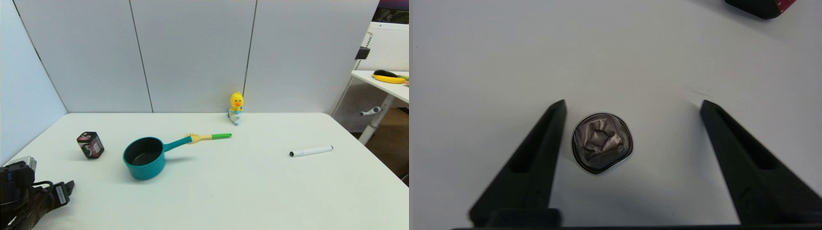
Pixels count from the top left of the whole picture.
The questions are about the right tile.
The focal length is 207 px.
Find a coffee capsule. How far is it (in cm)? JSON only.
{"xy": [601, 143], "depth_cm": 9.5}
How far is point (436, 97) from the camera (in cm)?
12.5
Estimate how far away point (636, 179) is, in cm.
11.8
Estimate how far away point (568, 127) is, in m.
0.124
